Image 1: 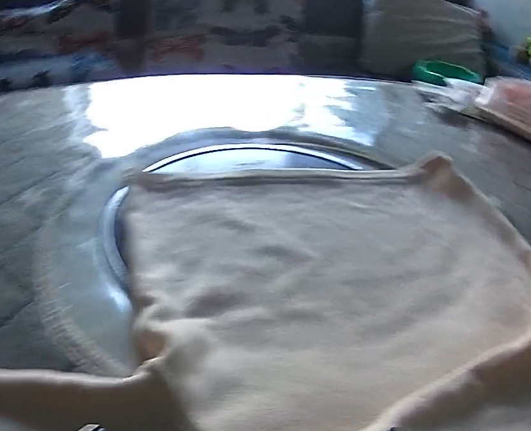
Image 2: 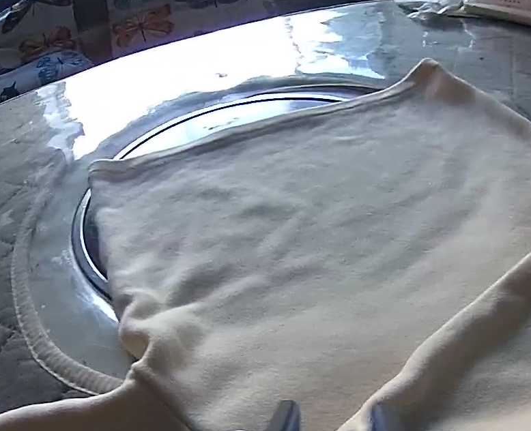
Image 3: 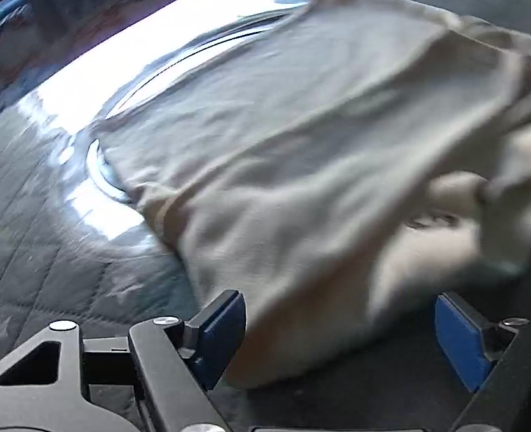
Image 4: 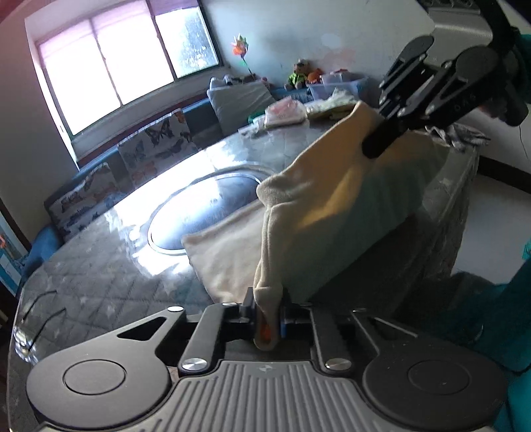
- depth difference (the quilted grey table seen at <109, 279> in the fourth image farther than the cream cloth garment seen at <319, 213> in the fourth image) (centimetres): 19.3
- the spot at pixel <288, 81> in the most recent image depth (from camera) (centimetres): 198.3
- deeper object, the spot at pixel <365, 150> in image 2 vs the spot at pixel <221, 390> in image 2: spot at pixel <365, 150> in image 2
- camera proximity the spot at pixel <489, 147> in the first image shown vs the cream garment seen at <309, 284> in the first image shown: cream garment seen at <309, 284> in the first image shown
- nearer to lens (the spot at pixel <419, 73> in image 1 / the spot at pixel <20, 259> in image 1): spot at pixel <20, 259> in image 1
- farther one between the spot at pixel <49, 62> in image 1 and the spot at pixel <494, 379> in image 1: spot at pixel <49, 62> in image 1
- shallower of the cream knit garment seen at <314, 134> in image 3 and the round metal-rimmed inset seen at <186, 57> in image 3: cream knit garment
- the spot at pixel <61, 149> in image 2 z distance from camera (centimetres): 39.9
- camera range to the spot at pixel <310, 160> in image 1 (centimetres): 41.6
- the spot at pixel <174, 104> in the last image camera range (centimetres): 213.2
